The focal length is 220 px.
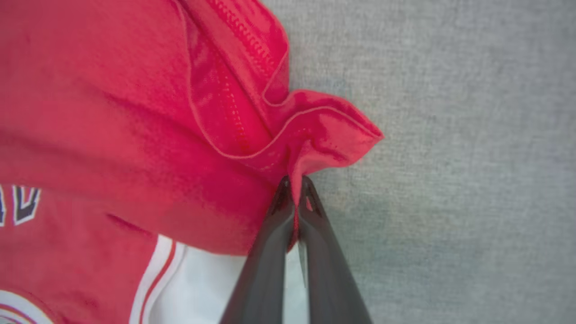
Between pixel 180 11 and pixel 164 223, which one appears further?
pixel 164 223

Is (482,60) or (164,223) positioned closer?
(482,60)

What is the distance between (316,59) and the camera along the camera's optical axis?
0.284 feet

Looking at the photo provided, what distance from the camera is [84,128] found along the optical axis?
102mm

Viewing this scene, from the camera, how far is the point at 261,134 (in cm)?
9.4

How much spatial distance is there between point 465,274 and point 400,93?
9.6 cm

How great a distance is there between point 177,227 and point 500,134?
0.15 meters

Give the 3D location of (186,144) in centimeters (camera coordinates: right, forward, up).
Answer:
(-4.6, 10.1, 0.8)

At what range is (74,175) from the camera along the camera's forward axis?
108 mm

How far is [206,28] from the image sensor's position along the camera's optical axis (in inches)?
3.38

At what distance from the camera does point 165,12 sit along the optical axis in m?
0.09

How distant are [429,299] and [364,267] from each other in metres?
0.04

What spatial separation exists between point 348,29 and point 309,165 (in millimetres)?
55

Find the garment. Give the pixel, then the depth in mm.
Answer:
(112, 90), 96 mm

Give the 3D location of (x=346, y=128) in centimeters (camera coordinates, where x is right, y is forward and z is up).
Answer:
(2.4, 9.0, 1.4)

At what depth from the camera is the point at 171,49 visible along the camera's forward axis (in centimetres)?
9.0

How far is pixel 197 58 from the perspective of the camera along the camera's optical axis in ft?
0.29
